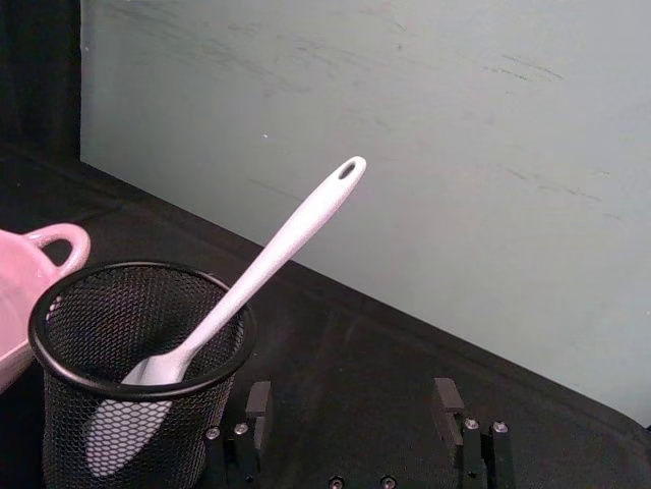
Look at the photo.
- Width of the handle located at (329, 196) please. Roughly is fine. Tell me briefly.
- 12 mm, roughly.
- Along whichever side is longest, how long is the handle located at (329, 196)? Roughly is fine. Tell me briefly.
- 131 mm.
